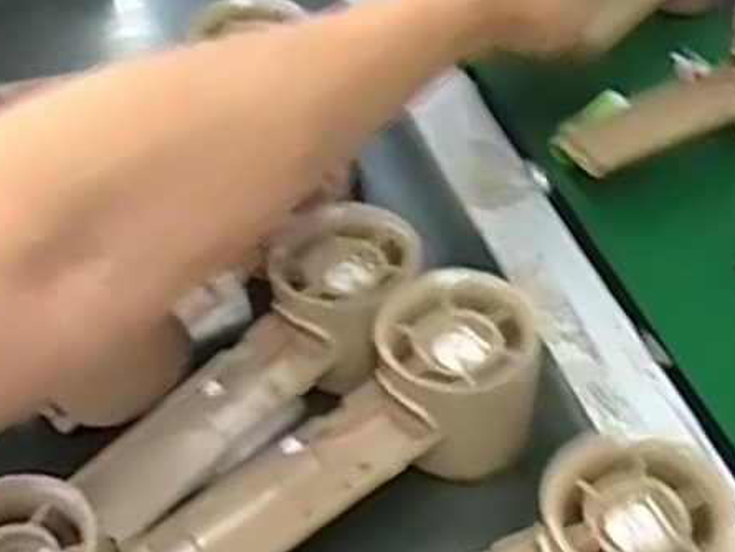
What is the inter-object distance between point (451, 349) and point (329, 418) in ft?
0.165

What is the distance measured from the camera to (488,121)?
61.0 centimetres

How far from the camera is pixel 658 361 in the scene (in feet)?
1.382

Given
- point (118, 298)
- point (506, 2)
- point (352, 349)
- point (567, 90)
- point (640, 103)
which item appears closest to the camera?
point (118, 298)

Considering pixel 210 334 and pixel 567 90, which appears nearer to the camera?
pixel 210 334

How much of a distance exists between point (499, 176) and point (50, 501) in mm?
266

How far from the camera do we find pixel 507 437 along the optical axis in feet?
1.225

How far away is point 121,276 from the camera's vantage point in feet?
0.989

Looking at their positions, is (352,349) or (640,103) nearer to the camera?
(352,349)

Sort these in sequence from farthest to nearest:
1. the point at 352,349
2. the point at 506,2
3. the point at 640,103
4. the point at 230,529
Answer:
the point at 640,103 → the point at 506,2 → the point at 352,349 → the point at 230,529

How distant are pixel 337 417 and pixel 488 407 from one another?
0.055m

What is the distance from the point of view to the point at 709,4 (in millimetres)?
600

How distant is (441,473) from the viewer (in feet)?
1.227

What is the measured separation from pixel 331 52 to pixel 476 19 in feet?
0.317

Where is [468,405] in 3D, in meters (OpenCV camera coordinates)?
(0.035, 0.045, 0.356)

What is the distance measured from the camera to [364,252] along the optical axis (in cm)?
41.4

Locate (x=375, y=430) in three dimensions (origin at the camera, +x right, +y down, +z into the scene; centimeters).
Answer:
(0.3, 5.5, 37.1)

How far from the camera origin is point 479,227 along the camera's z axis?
497 millimetres

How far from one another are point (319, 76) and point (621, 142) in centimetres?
18.9

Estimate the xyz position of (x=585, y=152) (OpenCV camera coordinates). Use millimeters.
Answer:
(103, -58, 485)

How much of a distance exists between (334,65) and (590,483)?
16.6 cm

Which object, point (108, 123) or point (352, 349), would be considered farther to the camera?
point (352, 349)

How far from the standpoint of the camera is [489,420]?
1.198ft
